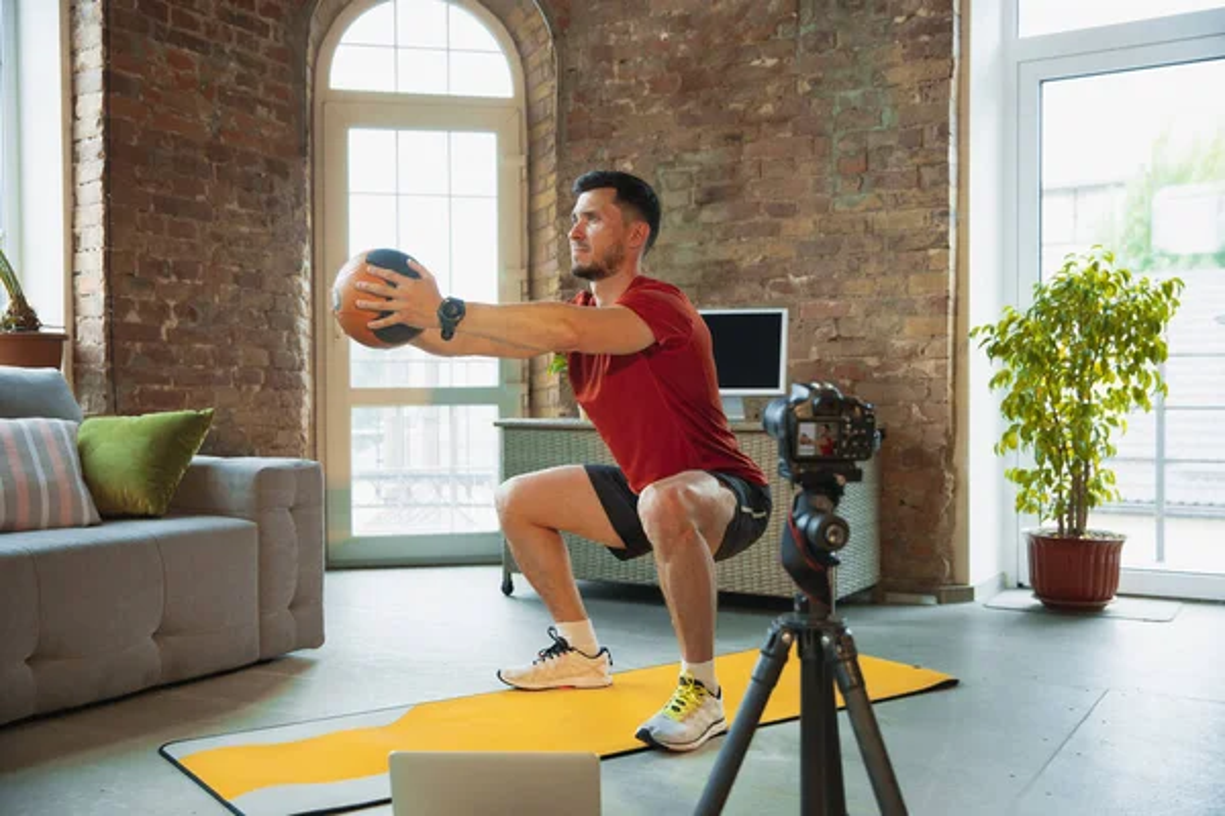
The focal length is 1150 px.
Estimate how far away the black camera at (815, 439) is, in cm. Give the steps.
Edge pixels: (766, 431), (882, 431)
True size ≈ 15.3 cm
Size in the image = 882 - 766 = 116 px
Distance from the camera = focal length * true size / size in the image = 1150 * 15.3 / 116 = 151.7 cm
